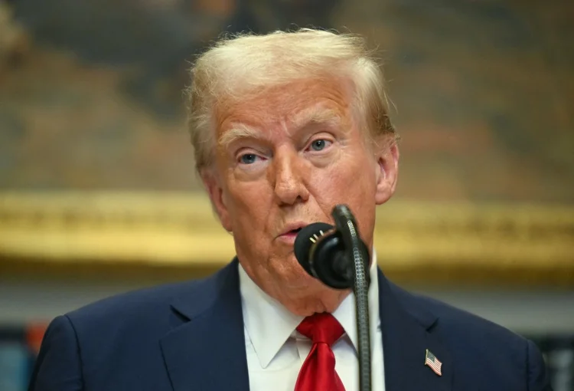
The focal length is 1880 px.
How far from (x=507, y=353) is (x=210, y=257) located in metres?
3.39

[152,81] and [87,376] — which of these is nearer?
[87,376]

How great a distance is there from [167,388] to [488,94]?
517 cm

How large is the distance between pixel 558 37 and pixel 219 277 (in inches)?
182

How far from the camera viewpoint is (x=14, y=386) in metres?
9.11

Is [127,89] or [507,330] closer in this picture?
[507,330]

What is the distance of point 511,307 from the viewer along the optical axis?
33.1 ft

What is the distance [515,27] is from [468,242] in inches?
51.3

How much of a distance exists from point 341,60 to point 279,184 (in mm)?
618

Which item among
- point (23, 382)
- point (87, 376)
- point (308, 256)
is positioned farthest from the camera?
point (23, 382)

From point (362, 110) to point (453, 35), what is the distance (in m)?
4.28

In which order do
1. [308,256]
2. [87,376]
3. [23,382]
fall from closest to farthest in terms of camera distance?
[308,256] → [87,376] → [23,382]

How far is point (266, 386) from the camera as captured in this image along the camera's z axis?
225 inches

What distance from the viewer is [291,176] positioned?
222 inches

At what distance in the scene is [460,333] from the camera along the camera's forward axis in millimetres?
6391

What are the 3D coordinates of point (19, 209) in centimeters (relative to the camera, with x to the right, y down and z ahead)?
(-134, 7, 945)

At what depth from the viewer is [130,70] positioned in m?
9.96

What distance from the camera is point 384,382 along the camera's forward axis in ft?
19.1

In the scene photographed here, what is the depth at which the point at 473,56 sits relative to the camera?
10.3 meters

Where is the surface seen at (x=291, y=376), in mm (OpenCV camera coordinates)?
(13, 553, 5754)

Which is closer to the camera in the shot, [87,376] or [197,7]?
[87,376]

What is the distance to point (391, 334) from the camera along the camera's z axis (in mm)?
6078

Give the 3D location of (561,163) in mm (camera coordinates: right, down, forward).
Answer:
(1518, -176, 10414)
